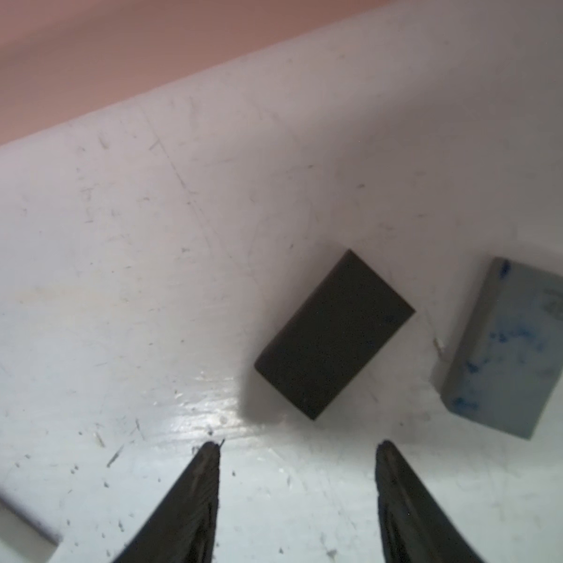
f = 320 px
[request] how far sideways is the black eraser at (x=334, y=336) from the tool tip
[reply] 1.0cm to the right
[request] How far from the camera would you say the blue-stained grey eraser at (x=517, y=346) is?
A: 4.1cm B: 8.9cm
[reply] B: 8.9cm
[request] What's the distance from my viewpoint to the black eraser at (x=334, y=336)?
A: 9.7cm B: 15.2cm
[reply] A: 9.7cm
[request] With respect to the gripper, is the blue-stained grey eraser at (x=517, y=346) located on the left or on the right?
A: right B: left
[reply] A: right
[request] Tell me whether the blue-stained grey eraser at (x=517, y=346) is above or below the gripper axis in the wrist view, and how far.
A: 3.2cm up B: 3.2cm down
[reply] A: 3.2cm up
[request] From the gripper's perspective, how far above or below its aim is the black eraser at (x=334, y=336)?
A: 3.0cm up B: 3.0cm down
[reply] A: 3.0cm up
